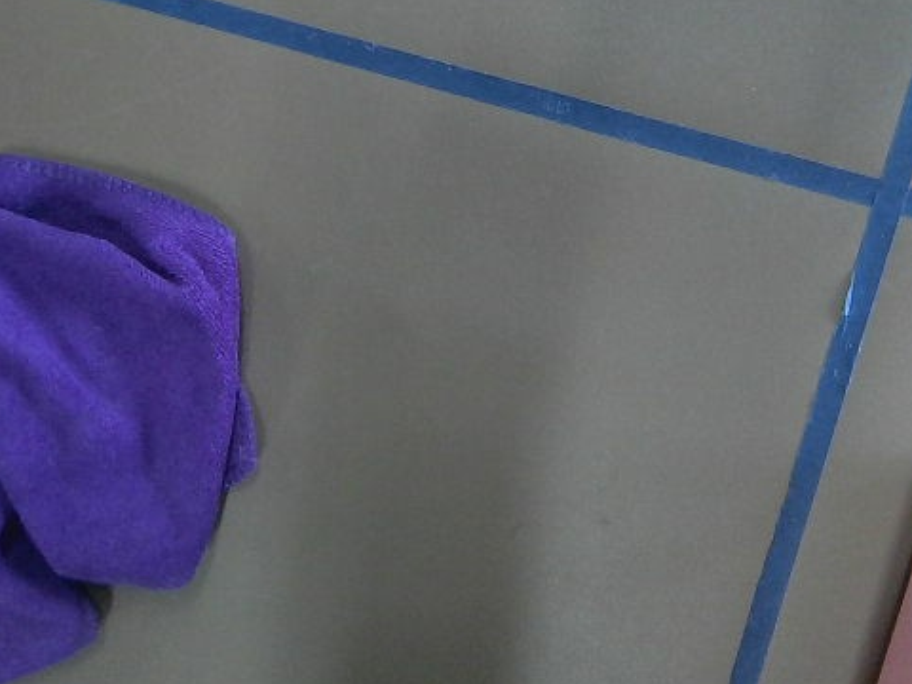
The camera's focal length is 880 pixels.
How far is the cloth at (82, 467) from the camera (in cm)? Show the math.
Actual size ≈ 17.6 cm
Edges: (82, 170), (82, 646)
Size in the image = 646 − 170 = 476 px
Distance from the camera = focal length × actual size / size in the image = 880 × 17.6 / 476 = 32.5 cm
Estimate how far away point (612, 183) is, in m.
0.312
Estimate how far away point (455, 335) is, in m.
0.319
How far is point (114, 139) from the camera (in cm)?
32.7
